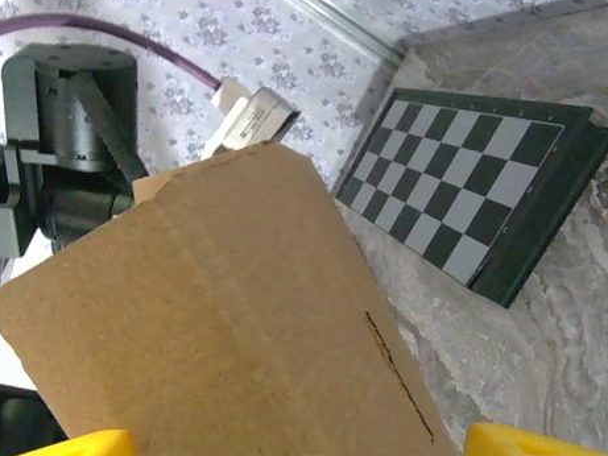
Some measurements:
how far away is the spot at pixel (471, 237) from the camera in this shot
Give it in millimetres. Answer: 485 millimetres
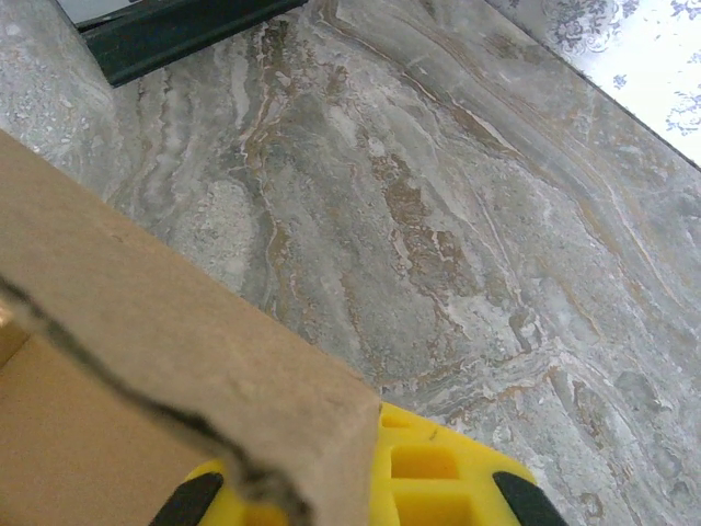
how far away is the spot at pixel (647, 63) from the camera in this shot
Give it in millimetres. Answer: 328 millimetres
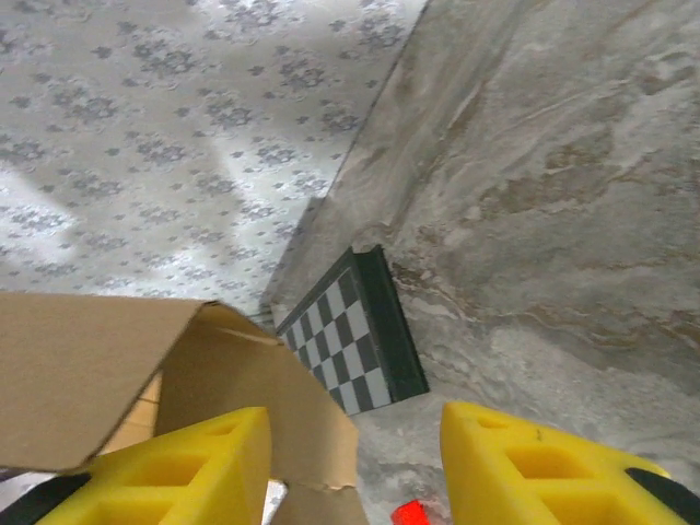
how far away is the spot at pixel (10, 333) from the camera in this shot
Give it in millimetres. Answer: 77 millimetres
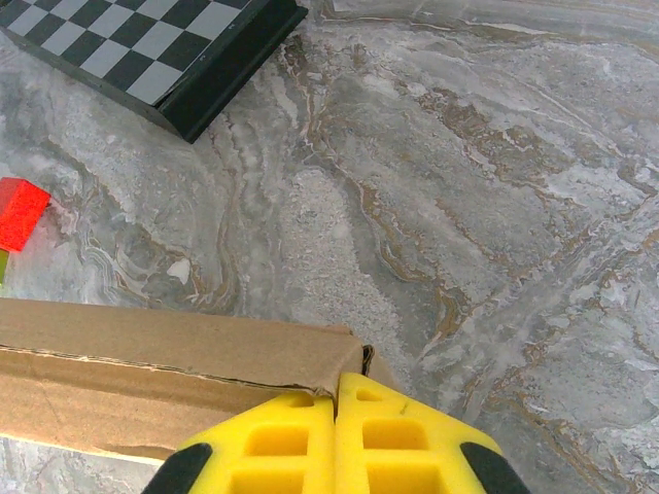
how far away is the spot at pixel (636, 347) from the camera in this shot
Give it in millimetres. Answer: 214 millimetres
